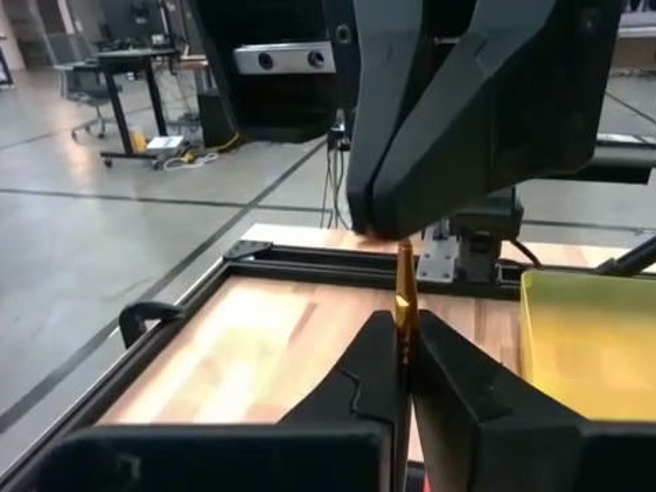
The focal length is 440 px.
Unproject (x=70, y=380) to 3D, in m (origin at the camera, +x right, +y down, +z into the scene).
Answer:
(-1.002, 0.526, 1.791)

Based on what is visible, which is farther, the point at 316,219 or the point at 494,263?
the point at 316,219

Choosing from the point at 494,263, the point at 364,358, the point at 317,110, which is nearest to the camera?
the point at 364,358

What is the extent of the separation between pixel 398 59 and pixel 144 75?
5010 mm

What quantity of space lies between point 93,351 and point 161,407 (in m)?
1.712

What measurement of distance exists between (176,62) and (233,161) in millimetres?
1249

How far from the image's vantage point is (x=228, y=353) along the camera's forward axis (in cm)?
52.6

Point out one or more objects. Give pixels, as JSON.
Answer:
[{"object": "thin orange-yellow stick", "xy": [402, 280]}]

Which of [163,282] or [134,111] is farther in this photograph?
[134,111]

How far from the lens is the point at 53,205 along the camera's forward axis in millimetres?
3448

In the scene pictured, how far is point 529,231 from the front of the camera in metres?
2.587

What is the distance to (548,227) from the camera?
8.605ft

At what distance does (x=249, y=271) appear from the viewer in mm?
675

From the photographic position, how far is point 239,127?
174mm

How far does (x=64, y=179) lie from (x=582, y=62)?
4.495m

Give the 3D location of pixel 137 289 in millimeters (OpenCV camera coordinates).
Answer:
(-980, 223, 2362)

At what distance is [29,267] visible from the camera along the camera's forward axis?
2638 millimetres

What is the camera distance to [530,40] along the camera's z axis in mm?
91
